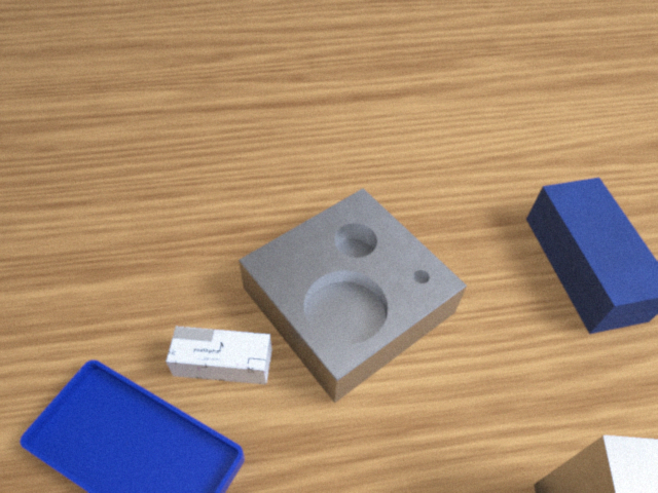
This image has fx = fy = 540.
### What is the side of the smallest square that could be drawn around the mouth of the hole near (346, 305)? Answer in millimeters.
48

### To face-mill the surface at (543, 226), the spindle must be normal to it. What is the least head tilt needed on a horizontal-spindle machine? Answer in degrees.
0

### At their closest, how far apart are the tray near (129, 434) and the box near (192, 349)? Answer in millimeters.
16

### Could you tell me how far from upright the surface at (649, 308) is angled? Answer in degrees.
0

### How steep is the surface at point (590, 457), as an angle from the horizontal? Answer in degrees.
90

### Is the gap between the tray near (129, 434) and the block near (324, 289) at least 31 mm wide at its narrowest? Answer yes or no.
yes

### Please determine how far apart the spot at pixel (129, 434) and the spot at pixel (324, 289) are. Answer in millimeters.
135

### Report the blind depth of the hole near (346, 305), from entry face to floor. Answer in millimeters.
12

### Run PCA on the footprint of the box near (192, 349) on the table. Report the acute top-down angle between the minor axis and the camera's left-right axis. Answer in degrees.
87

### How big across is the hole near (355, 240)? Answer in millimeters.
26

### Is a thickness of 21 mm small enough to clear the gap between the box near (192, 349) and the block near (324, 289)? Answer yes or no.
no

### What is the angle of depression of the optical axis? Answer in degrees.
54

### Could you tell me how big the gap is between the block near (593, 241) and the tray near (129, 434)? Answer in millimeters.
221

